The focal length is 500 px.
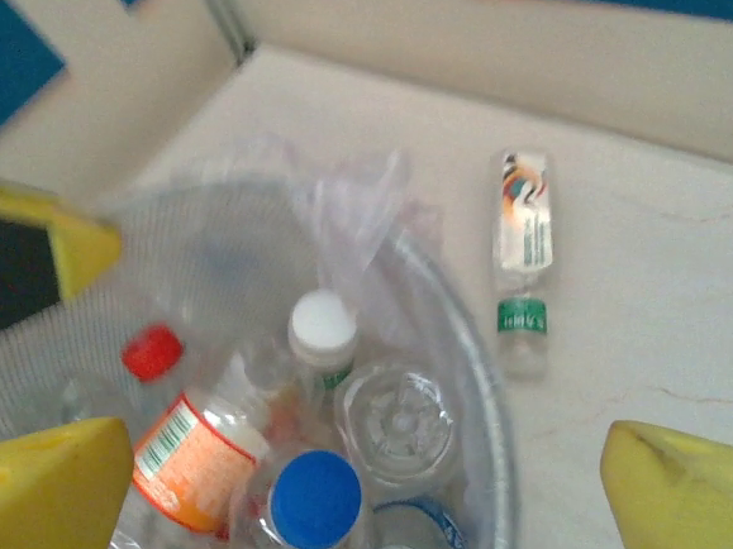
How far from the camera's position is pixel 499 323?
0.426m

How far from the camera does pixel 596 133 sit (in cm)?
53.2

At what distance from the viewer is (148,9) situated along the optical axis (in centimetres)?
65.9

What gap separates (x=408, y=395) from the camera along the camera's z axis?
21.9 centimetres

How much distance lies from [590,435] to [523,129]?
1.085 feet

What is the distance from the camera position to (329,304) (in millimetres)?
262

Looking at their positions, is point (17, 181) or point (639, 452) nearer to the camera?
point (639, 452)

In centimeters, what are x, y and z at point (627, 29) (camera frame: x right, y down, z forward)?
(23.7, -22.3, 44.7)

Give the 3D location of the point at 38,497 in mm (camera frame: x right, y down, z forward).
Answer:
(-46, 32, 69)

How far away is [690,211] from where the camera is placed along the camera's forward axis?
46.5cm

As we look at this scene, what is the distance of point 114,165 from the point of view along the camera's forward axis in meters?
0.710

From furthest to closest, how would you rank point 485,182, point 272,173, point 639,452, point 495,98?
point 495,98
point 485,182
point 272,173
point 639,452

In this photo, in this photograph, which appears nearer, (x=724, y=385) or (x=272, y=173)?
(x=272, y=173)

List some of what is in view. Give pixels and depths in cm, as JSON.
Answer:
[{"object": "bin", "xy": [474, 356], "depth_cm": 16.8}]

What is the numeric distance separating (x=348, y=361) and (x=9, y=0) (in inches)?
22.90

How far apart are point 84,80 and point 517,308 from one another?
0.600 metres

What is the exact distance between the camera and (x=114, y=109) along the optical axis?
2.214 ft

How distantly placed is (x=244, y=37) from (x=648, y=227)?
64.6 cm
